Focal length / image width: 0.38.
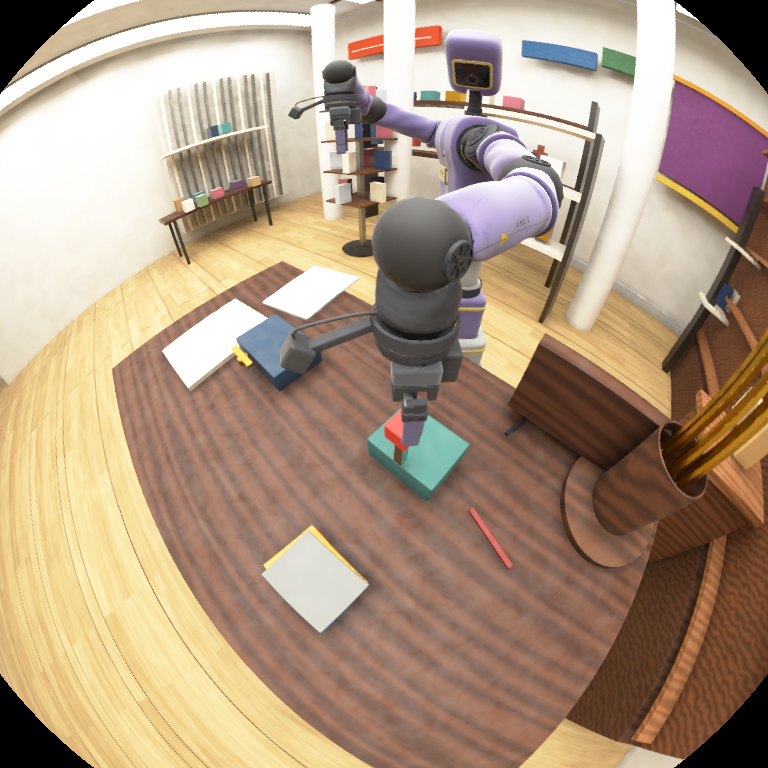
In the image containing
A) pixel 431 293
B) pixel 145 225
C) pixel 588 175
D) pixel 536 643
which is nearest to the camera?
pixel 431 293

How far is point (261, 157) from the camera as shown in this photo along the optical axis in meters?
3.109

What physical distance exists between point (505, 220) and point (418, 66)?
4.530m

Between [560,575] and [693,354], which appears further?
[693,354]

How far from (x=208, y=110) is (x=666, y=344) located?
6090 millimetres

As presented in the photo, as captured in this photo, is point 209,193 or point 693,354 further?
point 209,193

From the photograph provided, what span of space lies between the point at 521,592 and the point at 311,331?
2.491 feet

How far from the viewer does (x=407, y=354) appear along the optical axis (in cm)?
20.4

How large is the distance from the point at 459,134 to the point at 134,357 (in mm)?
1107

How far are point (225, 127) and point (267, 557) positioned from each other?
4146 millimetres

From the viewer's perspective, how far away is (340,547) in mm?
420

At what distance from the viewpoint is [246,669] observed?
0.674m

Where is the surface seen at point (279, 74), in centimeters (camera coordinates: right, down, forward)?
(-167.6, -496.4, 249.7)

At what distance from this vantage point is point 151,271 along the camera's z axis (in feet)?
9.657

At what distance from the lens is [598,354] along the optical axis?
5.988 feet

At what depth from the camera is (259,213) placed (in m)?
4.019

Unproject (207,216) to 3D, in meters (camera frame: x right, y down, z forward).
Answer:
(-2.541, -2.412, 3.148)

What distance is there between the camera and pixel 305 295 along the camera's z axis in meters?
0.854

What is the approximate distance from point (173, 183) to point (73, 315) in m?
2.407

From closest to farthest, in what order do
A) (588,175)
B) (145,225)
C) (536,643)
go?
(536,643) → (588,175) → (145,225)

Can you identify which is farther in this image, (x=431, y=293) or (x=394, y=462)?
(x=394, y=462)

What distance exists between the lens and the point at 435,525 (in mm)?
444

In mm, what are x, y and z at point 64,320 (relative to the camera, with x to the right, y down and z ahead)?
(-4650, -924, 2278)
